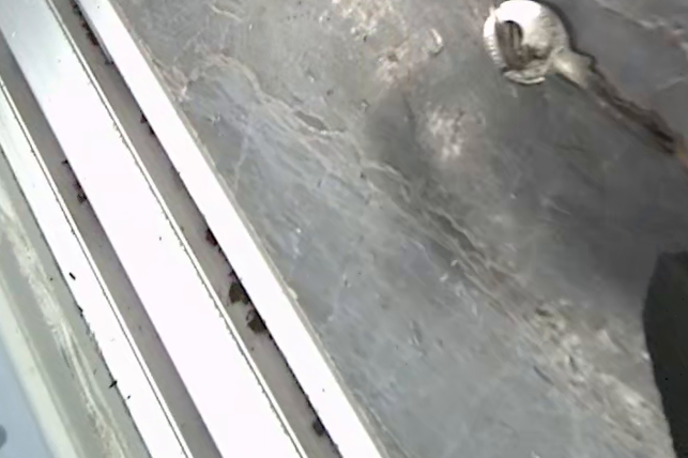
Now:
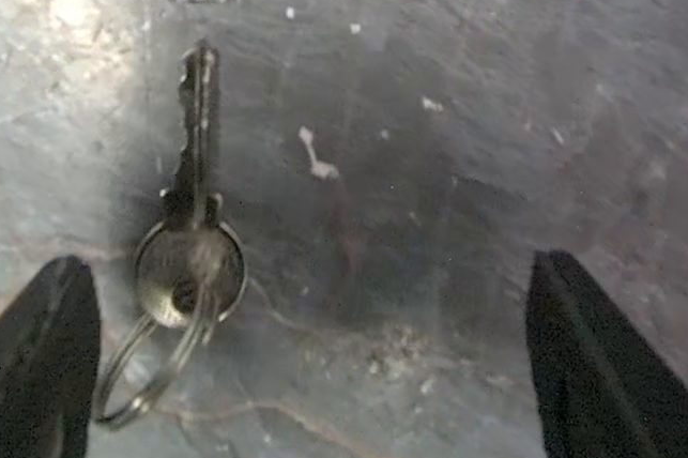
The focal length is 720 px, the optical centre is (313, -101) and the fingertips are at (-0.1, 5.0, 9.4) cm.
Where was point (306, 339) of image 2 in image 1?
[617, 18]
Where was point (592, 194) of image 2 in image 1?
out of view
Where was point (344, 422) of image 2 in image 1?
[645, 94]
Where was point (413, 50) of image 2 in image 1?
out of view
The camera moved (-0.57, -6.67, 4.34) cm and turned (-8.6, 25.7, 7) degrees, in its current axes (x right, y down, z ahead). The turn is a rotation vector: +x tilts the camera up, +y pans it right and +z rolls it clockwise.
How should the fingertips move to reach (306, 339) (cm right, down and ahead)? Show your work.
Same point in image 1: (617, 18)
Lens distortion: small
Corrected for the turn = (617, 18) rotated by (8.6, -25.7, -7) degrees = (281, -113)
Shift in y = -113 − 339 = -452 px
Pixels from centre = -113 − (-101) = -12 px
Depth = (focal length × move down − pixels from centre × move ahead) ÷ shift = (720 × (-6.67) − (-12) × 4.34) ÷ (-452) = (-4802.4 − (-52.08)) ÷ (-452) = -4750.32 ÷ (-452) = 10.5 cm
Right of the camera ≈ -0.1 cm
Down from the camera ≈ 6.0 cm
Offset = (right, down, depth) − fingertips = (-0.1, 6.0, 10.5) − (-0.1, 5.0, 9.4) = (0.0, 1.0, 1.1) cm
Between the fingers? maybe
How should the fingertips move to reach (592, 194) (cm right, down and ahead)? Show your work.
Same point in image 1: out of view, so can't triangulate
Estimated depth ≈ 10.6 cm
Right of the camera ≈ 4.1 cm
Down from the camera ≈ 4.1 cm
Offset = (right, down, depth) − fingertips = (4.1, 4.1, 10.6) − (-0.1, 5.0, 9.4) = (4.2, -0.9, 1.2) cm
Between the fingers? maybe
